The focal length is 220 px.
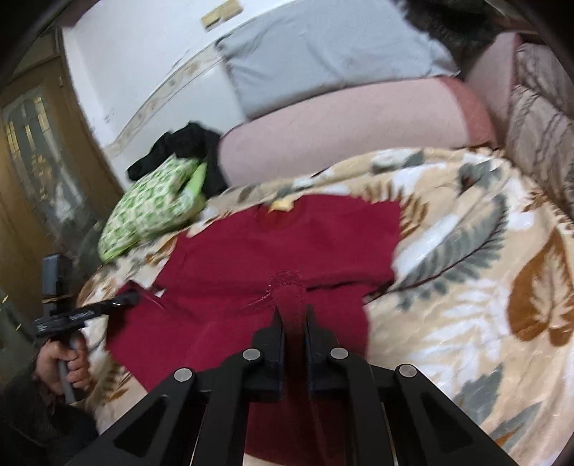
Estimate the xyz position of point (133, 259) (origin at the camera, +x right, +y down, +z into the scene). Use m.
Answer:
(-0.475, 0.017, 0.562)

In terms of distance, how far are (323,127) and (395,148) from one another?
16.1cm

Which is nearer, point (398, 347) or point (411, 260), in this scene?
point (398, 347)

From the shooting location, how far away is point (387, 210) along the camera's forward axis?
0.272 metres

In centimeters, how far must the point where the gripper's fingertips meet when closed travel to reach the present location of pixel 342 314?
7.7

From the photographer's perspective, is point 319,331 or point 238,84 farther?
point 238,84

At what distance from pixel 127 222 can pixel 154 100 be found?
64.9 cm

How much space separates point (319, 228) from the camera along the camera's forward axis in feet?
0.999

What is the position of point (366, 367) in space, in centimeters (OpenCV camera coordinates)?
(2.7, 4.0, 6.7)

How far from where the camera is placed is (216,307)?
10.57 inches

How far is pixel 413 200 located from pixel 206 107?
817 mm

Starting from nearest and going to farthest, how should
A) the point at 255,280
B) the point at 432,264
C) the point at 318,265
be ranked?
the point at 432,264, the point at 318,265, the point at 255,280

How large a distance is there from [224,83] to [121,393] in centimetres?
92.4

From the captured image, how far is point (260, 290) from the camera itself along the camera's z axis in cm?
26.3

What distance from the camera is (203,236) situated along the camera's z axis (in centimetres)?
44.3

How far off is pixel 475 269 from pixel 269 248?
0.878 ft

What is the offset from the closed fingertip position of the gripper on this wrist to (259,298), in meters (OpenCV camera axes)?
(-0.036, 0.016, 0.128)

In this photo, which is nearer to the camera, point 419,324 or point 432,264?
point 419,324

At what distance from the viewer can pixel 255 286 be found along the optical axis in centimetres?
26.8

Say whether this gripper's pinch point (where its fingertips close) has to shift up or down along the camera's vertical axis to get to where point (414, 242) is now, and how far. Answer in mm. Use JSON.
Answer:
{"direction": "up", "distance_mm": 49}

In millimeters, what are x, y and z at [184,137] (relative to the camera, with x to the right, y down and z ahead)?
(-324, -363, 569)

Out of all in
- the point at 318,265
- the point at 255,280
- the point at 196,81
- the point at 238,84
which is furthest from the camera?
the point at 196,81

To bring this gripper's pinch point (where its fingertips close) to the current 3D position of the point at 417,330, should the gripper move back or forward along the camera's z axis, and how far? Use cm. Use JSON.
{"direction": "forward", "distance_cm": 3.1}

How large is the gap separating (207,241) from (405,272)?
1.125ft

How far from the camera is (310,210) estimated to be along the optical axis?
1.187 ft

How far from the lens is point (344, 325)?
17.9 cm

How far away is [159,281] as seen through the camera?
14.08 inches
